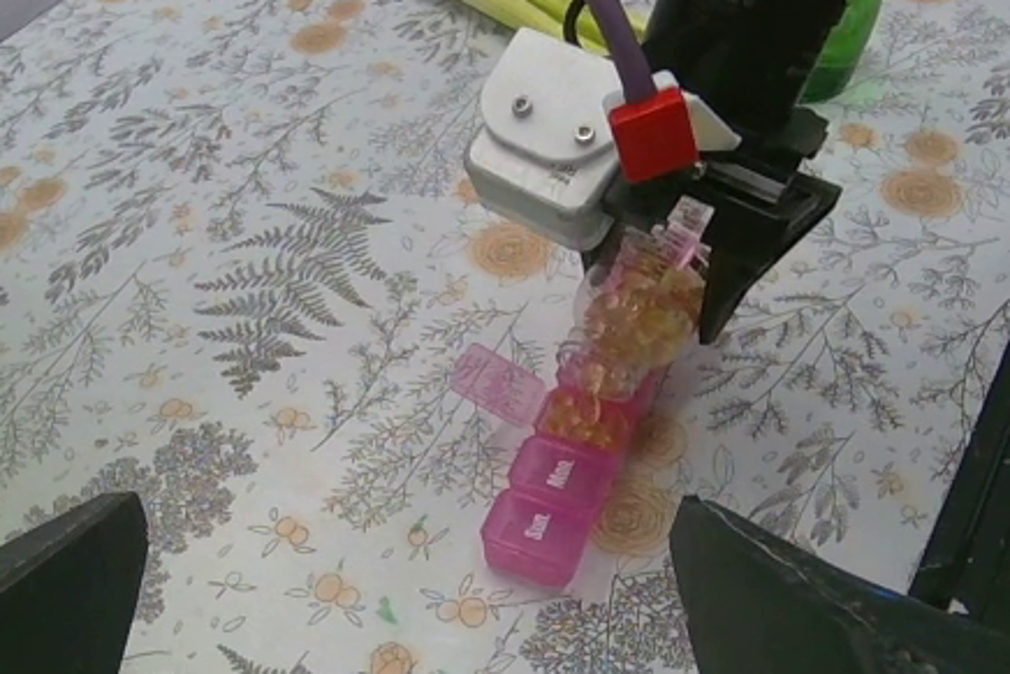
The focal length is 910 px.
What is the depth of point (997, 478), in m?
0.374
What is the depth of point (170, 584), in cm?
38.6
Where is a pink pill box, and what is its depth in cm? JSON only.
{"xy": [531, 538], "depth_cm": 35.5}
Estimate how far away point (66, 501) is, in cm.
41.9
